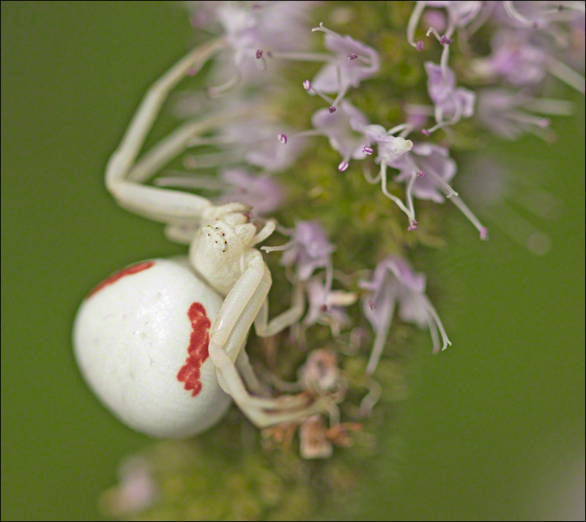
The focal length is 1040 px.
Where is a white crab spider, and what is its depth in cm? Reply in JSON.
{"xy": [182, 298], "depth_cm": 4.0}
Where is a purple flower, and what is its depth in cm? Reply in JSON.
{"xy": [408, 300], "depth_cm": 4.7}
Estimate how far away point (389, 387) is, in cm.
4.9
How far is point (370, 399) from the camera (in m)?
0.049
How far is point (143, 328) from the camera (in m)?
0.040
